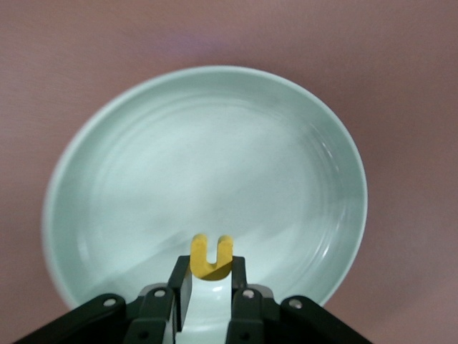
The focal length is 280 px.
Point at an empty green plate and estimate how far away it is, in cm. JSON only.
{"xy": [286, 143], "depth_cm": 18.2}
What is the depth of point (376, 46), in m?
0.18
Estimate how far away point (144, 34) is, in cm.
15.4
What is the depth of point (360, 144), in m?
0.20
